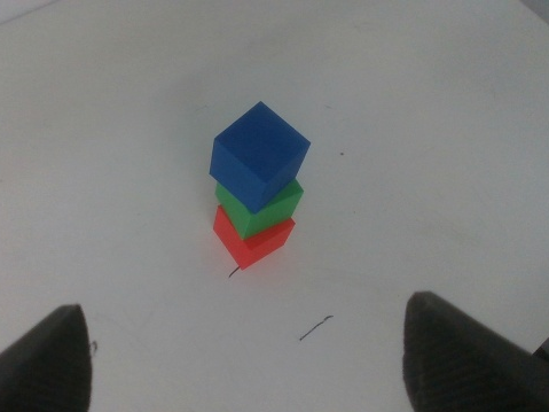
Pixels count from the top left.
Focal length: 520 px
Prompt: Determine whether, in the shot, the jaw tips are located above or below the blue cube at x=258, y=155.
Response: below

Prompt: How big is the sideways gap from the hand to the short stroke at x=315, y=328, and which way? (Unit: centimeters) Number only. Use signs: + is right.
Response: 6.9

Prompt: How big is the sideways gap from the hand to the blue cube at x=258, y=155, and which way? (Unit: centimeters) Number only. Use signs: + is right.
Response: 1.4

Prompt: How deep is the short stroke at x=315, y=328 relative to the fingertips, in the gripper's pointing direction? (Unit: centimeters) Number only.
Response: 28.6

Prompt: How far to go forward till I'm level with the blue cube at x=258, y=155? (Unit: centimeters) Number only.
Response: 24.7

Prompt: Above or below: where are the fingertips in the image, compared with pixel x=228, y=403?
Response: above

